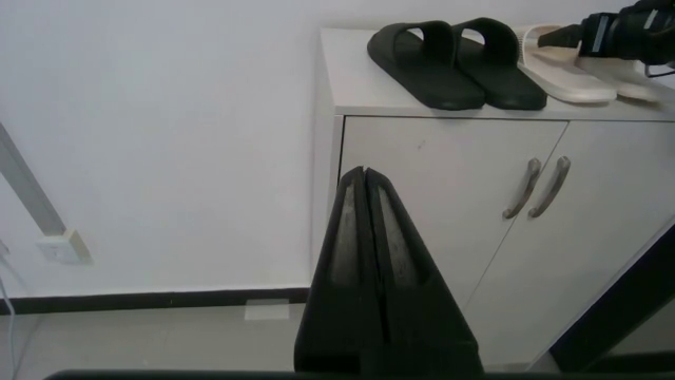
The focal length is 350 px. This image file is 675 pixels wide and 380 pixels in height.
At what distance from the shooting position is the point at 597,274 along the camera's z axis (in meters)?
0.466

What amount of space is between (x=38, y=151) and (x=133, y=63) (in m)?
0.219

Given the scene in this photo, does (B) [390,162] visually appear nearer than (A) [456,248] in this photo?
Yes

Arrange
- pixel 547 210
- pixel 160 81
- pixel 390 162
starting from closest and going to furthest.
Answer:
pixel 390 162 → pixel 547 210 → pixel 160 81

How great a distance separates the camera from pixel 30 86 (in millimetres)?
461

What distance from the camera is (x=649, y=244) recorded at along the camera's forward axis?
1.429ft

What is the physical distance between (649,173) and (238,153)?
0.514 meters

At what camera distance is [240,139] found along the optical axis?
1.744ft

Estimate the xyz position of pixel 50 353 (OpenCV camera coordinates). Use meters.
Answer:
(-0.572, 0.315, 0.682)

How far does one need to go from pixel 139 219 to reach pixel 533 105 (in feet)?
2.017

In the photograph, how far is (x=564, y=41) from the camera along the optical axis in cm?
33.8

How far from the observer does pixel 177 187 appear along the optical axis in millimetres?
573

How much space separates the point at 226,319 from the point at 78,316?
311 millimetres

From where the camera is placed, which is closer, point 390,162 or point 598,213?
point 390,162

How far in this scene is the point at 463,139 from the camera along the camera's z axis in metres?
0.280

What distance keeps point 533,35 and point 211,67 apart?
1.281ft

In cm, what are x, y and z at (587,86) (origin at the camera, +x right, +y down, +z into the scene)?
(22.0, -9.5, 30.0)

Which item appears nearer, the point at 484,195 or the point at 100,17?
the point at 484,195

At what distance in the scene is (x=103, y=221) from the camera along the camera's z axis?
60.3 centimetres

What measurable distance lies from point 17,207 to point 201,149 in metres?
0.339

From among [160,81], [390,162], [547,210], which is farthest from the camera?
[160,81]

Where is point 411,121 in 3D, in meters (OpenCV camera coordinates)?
(0.058, -0.056, 0.266)

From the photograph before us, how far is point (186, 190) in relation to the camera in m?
0.579
